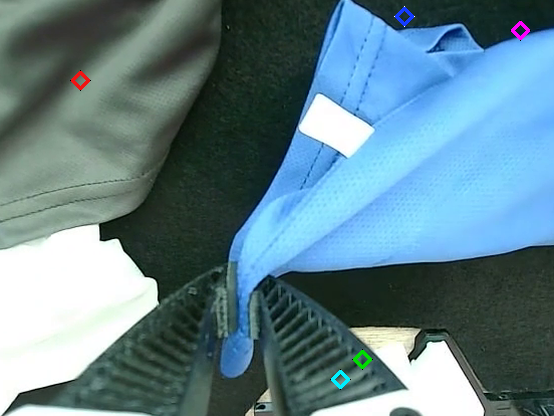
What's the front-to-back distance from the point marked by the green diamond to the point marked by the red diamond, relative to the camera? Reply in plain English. Relative to the point marked by the green diamond, the point marked by the red diamond is further back by 10.6 cm.
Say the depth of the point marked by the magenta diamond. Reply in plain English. From where the picture was taken, the point marked by the magenta diamond is about 19.8 cm away.
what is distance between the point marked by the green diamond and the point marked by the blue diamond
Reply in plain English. Going straight from the point marked by the green diamond to the point marked by the blue diamond covers 16.5 cm.
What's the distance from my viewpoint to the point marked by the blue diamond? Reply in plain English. Relative to the camera, the point marked by the blue diamond sits at a depth of 20.4 cm.
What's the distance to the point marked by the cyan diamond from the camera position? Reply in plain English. In camera coordinates, the point marked by the cyan diamond has a depth of 8.9 cm.
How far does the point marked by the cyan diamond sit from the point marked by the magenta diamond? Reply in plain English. Measured in 3D, the distance from the point marked by the magenta diamond to the point marked by the cyan diamond is 18.3 cm.
